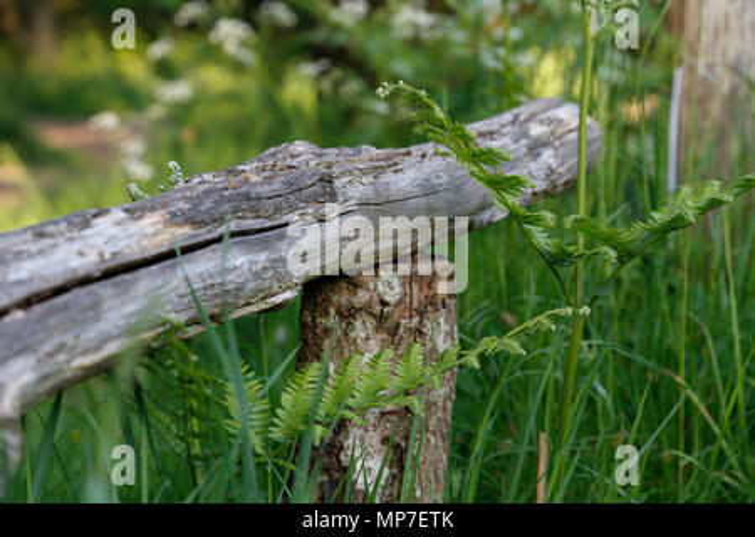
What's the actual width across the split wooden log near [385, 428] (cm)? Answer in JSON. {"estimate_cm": 15.0}
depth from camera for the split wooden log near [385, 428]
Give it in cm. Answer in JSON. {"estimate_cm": 111.0}
